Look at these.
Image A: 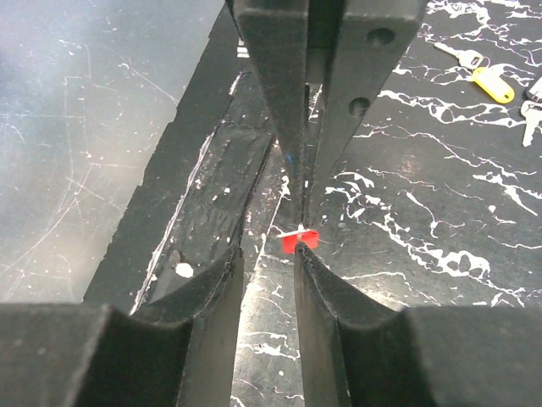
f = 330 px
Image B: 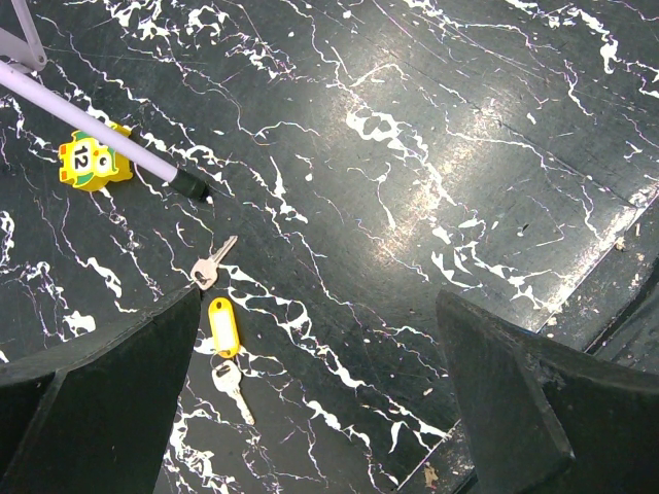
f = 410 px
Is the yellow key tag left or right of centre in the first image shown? right
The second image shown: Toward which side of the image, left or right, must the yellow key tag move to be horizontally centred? right
